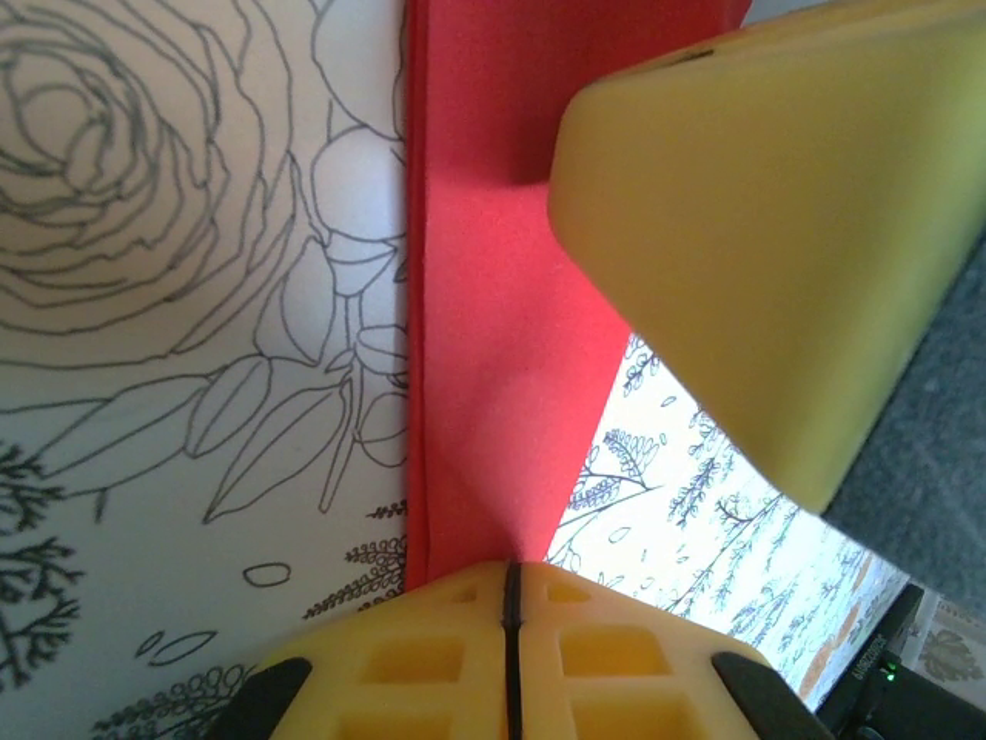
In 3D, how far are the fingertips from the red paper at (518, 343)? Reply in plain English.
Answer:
roughly 4.1 cm
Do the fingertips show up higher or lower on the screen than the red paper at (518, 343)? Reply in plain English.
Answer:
In the shot, the fingertips appear lower than the red paper at (518, 343).
